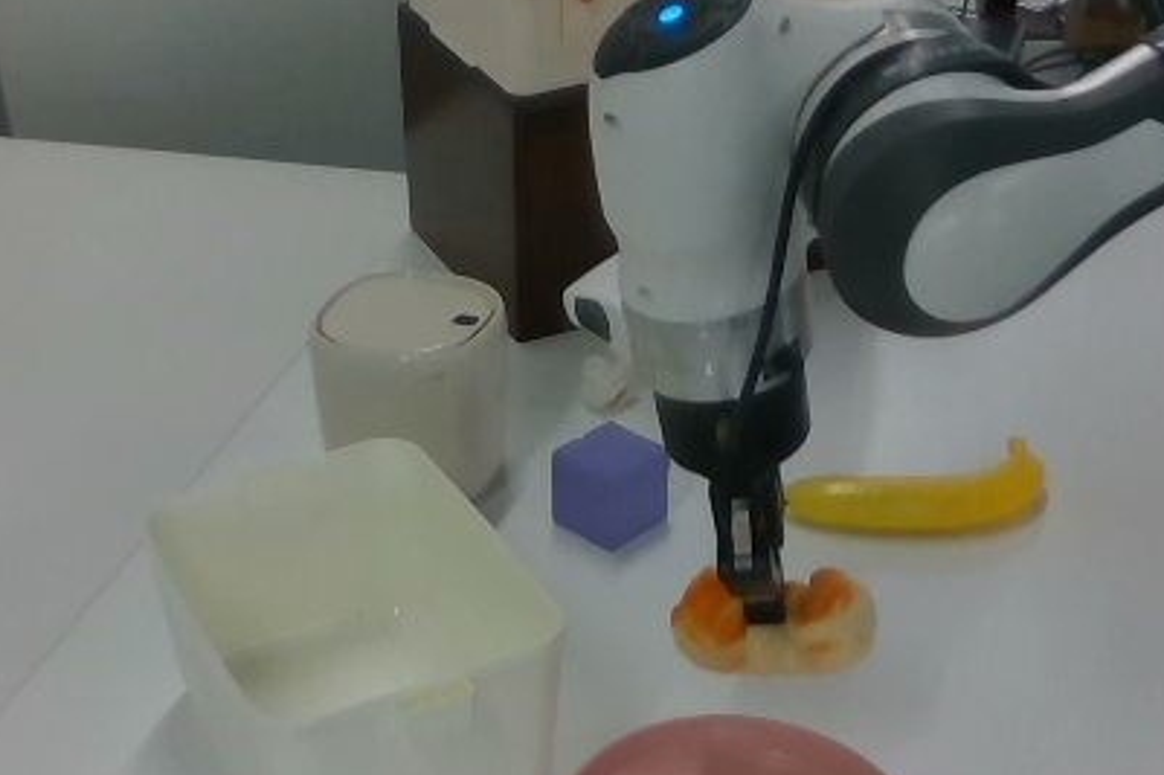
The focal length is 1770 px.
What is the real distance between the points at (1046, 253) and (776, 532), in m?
0.250
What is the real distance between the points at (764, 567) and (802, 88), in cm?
23.7
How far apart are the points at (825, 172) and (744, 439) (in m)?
0.161
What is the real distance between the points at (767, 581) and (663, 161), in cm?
24.1
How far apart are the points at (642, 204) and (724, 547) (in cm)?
22.7
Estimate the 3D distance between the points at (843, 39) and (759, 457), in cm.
20.5
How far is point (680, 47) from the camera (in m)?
0.733
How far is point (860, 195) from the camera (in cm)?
70.0
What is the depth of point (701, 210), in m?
0.768
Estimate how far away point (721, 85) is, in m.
0.737
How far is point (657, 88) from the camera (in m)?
0.738
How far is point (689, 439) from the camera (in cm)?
87.1
